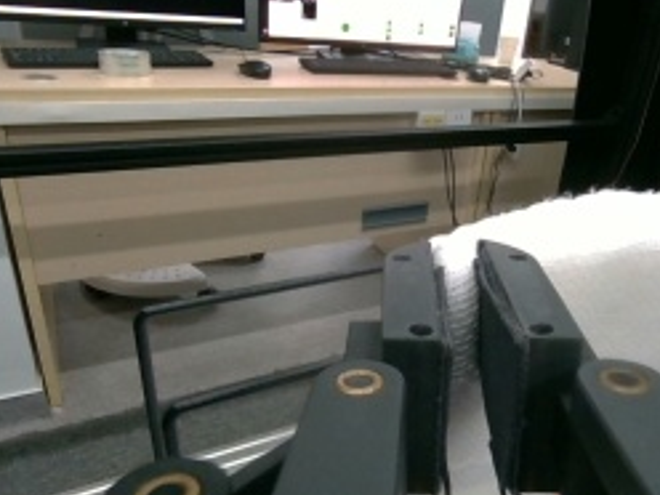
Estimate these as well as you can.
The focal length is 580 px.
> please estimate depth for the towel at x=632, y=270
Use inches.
Roughly 4.4 inches.
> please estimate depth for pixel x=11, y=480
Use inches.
Roughly 48.2 inches.
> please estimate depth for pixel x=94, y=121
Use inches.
Roughly 45.1 inches.
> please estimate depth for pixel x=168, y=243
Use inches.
Roughly 54.0 inches.
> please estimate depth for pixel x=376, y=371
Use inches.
Roughly 2.8 inches.
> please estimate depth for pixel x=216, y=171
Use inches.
Roughly 53.1 inches.
